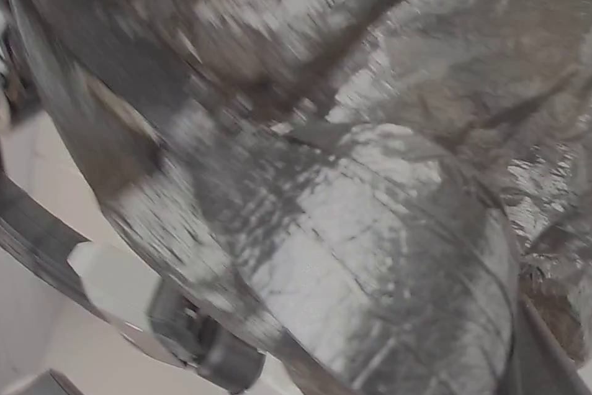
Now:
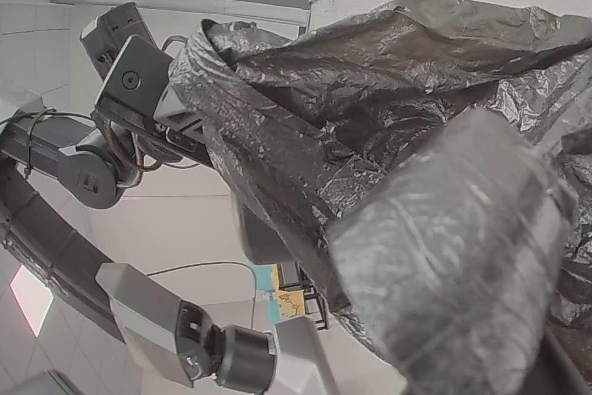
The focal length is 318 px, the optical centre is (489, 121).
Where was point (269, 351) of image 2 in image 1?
[258, 352]
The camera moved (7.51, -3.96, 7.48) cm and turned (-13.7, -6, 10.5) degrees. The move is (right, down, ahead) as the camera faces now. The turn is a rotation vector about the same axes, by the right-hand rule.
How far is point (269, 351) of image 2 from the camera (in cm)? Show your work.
Same point in image 1: (258, 352)
Lens distortion: too large to triangulate
Depth by eye ≈ 29.2 cm
